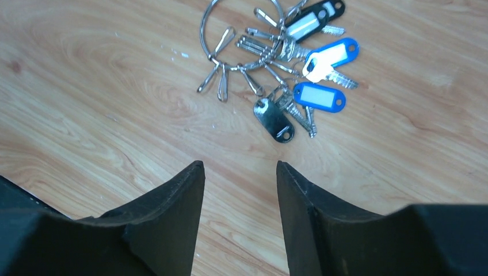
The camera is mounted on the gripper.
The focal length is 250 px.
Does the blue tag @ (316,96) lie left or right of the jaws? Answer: right
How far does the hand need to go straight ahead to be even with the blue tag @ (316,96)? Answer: 3.7 in
